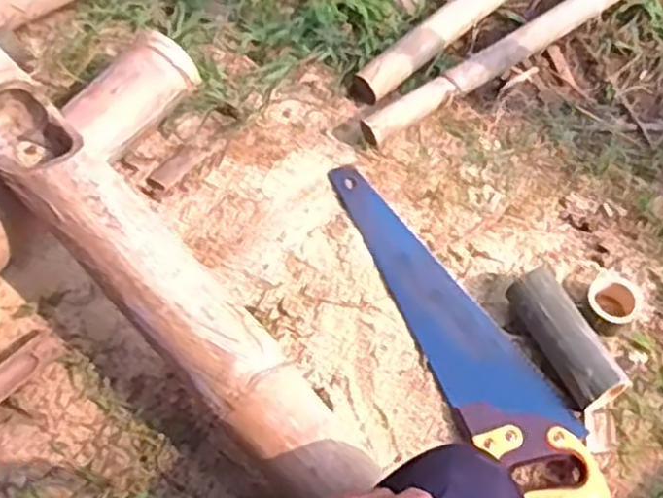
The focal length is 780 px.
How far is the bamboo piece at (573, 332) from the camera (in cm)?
90.3
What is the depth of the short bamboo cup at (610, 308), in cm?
96.3
